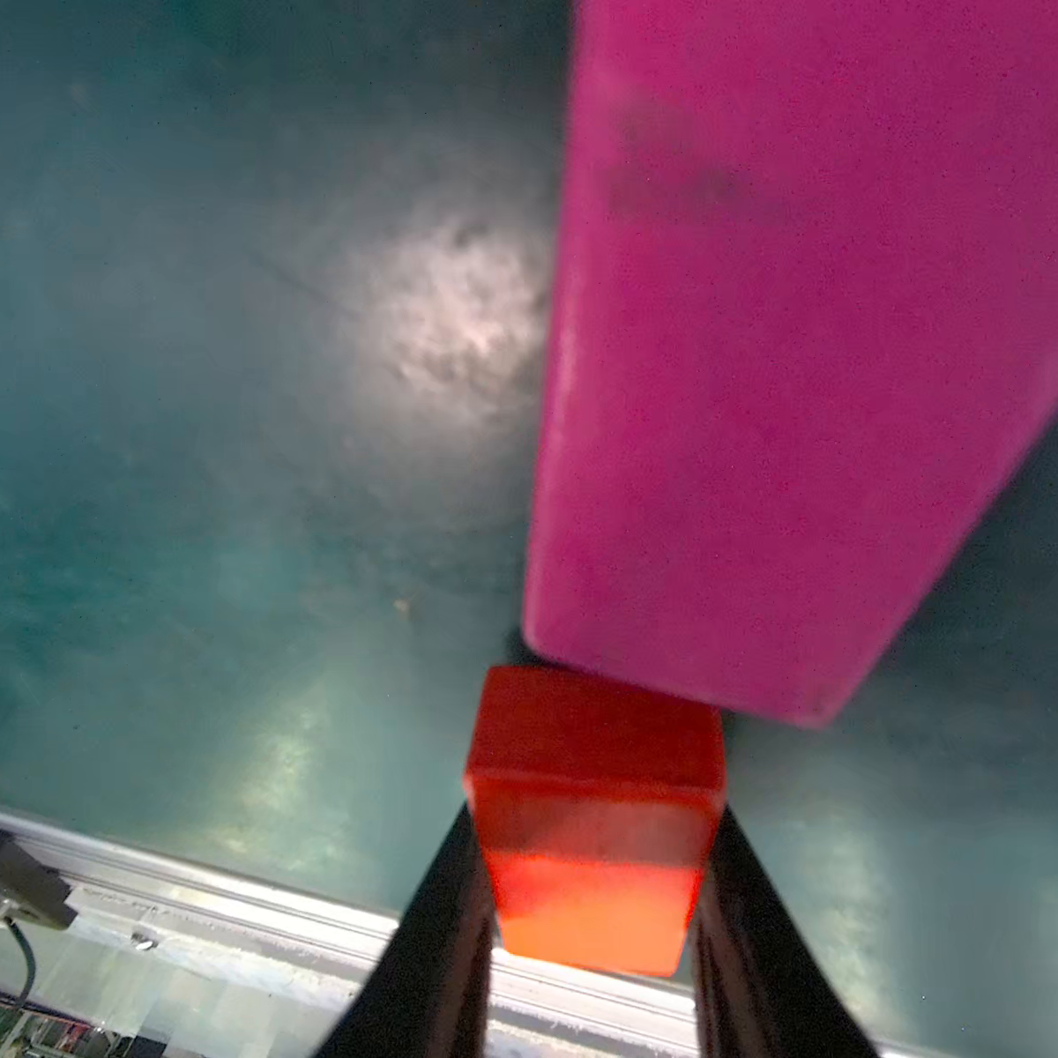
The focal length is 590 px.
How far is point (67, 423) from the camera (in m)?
0.073
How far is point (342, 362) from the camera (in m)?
0.060
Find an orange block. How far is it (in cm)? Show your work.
Pixel: (594, 780)
Endpoints: (467, 796), (708, 847)
Size in the image = √((708 − 467)² + (847 − 796)²) = 246 px
Physical size ≈ 3.2 cm
Depth = focal length × physical size / size in the image = 590 × 3.2 / 246 = 7.7 cm
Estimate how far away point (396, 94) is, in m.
0.045
